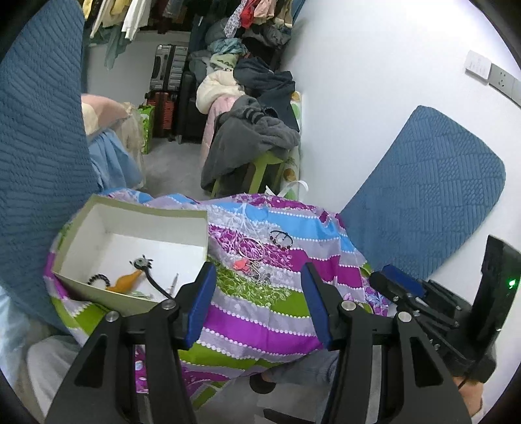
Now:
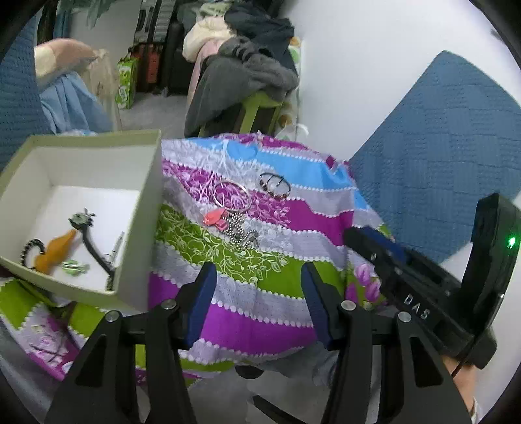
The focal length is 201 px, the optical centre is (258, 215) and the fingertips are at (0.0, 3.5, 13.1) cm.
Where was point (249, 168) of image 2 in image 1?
[262, 227]
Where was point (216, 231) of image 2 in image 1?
[242, 273]
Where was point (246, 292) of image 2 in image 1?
[263, 312]
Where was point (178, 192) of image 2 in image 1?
[216, 247]
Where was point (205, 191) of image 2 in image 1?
[233, 246]
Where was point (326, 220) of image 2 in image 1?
[320, 263]
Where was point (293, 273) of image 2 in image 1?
[294, 301]
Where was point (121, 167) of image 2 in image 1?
[176, 230]
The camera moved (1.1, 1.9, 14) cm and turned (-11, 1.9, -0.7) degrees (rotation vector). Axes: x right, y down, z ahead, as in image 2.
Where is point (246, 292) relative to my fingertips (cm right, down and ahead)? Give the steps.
Match in image 1: (263, 312)
Lens distortion: too large to triangulate
Depth: about 22.5 cm
Right of the camera: about -1.4 cm
Down from the camera: about 9.1 cm
Offset = (right, down, depth) - fingertips = (-1.4, 9.1, 22.5) - (0.0, 3.5, 13.1) = (-1.4, 5.6, 9.4) cm
Is that point where the fingertips would close? no
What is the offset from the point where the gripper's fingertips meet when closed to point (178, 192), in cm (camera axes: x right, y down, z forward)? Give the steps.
Match in image 1: (216, 247)
Lens distortion: too large to triangulate
Depth: about 26.1 cm
Right of the camera: about -11.0 cm
Down from the camera: about -3.2 cm
Offset = (right, down, depth) - fingertips = (-11.0, -3.2, 26.1) - (0.0, 3.5, 13.1) = (-11.0, -6.7, 13.0) cm
Is that point where the fingertips would close? no
